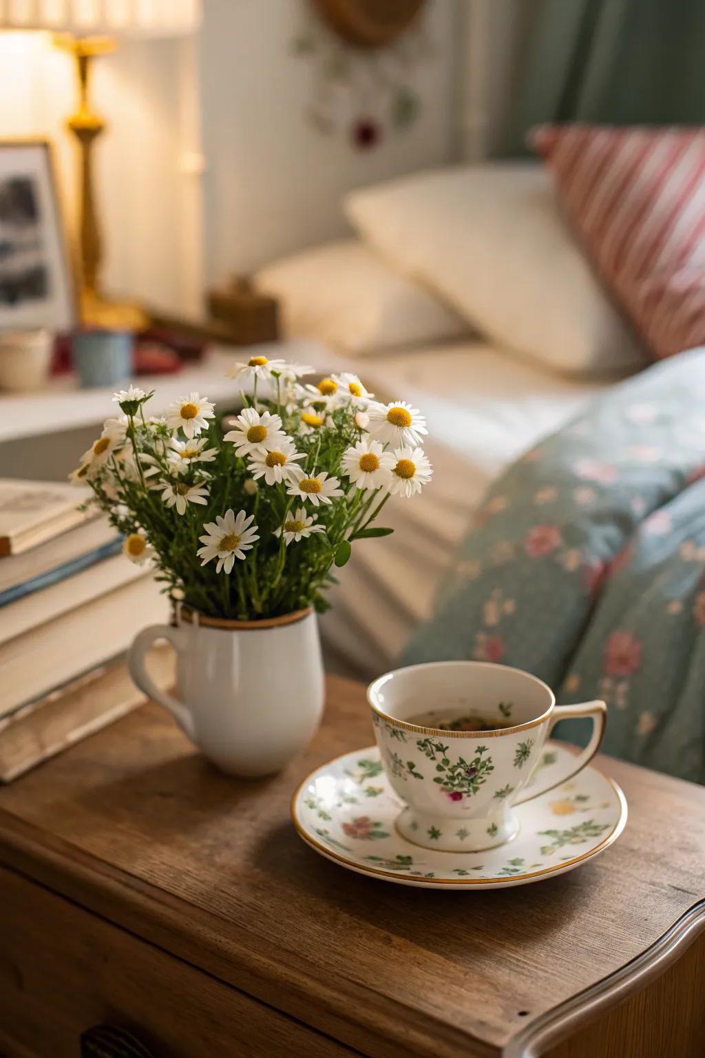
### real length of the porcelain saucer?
~6 in.

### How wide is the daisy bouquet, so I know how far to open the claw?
~6 in.

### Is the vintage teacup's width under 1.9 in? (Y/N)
N.

